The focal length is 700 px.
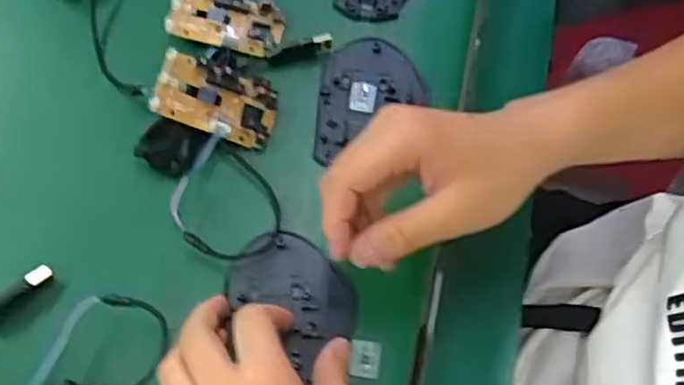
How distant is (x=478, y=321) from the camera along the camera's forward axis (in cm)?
43.3

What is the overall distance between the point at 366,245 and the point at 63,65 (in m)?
0.269

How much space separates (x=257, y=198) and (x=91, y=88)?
0.139 metres

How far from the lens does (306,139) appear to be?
47.6 cm

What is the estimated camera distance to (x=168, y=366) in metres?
0.361

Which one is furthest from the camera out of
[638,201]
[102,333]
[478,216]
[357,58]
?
[638,201]

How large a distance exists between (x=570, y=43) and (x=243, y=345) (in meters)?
0.774

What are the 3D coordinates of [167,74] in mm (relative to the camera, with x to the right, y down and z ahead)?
(-113, -76, 453)

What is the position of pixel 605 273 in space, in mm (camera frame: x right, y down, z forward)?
(198, 62, 526)

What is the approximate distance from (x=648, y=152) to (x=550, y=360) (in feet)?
0.548

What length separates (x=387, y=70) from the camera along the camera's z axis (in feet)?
1.645

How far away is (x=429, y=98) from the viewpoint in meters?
0.493

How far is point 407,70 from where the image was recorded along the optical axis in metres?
0.503

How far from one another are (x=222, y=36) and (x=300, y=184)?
124 mm

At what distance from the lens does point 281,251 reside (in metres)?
0.431

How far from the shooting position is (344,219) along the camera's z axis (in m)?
0.354

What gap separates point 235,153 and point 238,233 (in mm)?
53

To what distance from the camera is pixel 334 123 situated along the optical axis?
1.555ft

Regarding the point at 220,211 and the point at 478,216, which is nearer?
the point at 478,216

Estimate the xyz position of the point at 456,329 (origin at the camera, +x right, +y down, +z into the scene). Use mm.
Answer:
(71, 85, 429)

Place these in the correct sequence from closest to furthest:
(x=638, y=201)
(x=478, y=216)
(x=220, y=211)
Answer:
(x=478, y=216) < (x=220, y=211) < (x=638, y=201)

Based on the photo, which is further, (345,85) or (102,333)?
(345,85)
